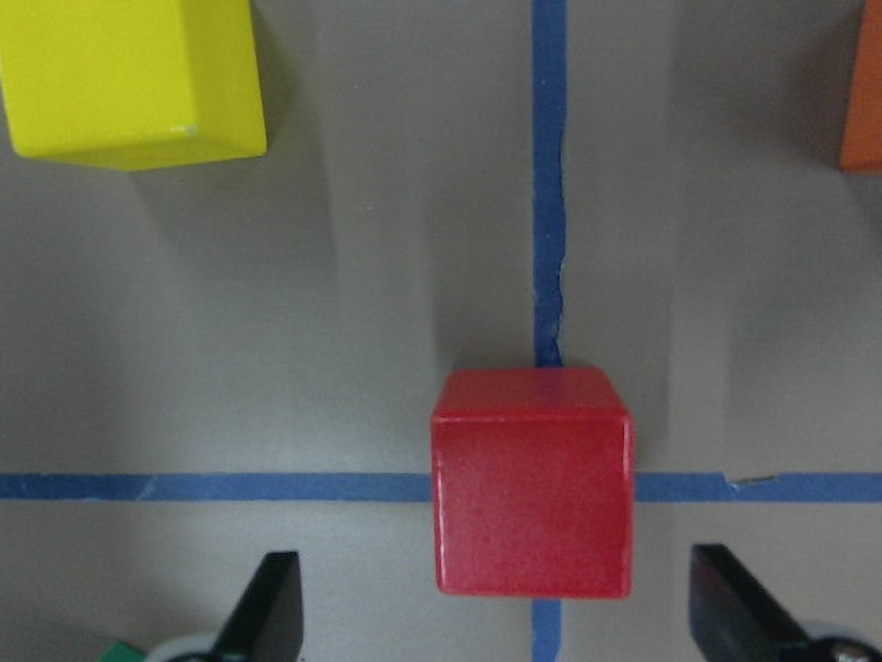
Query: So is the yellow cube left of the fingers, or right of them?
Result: Left
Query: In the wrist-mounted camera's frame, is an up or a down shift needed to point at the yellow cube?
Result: Up
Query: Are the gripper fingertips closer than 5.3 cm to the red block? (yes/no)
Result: Yes
